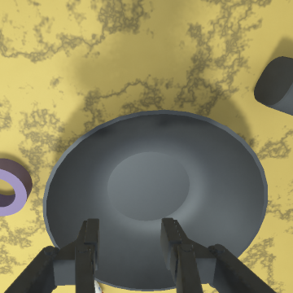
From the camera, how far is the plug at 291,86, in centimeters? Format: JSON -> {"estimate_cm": 19.4}
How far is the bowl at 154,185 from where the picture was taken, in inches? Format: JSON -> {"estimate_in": 10.3}
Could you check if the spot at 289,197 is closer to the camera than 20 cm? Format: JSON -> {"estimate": false}
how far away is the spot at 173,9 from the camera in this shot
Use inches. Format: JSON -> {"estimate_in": 7.9}
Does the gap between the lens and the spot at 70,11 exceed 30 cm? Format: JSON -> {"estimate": false}
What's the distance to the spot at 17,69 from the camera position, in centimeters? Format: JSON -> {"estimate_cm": 20.4}
